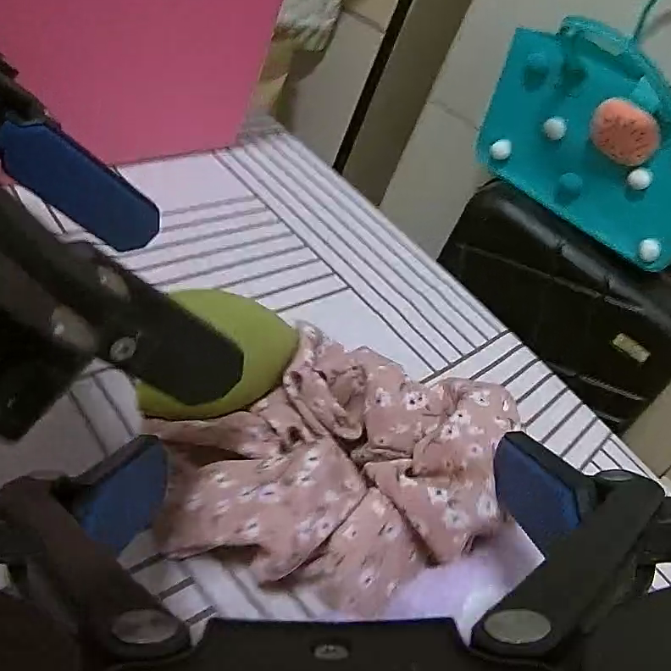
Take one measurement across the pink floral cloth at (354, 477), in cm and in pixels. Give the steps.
Real size ≈ 9.1 cm
Endpoints: (180, 421), (501, 524)
Size in the image = √((501 − 180)² + (524 − 421)²) = 337 px
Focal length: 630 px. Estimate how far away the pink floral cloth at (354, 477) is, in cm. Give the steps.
Depth = focal length × real size ÷ size in the image = 630 × 9.1 ÷ 337 = 17.0 cm
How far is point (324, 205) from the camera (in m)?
0.317
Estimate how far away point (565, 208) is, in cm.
72.4
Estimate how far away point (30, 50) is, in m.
0.206
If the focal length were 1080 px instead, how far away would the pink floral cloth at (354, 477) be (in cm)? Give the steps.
Depth = focal length × real size ÷ size in the image = 1080 × 9.1 ÷ 337 = 29.2 cm
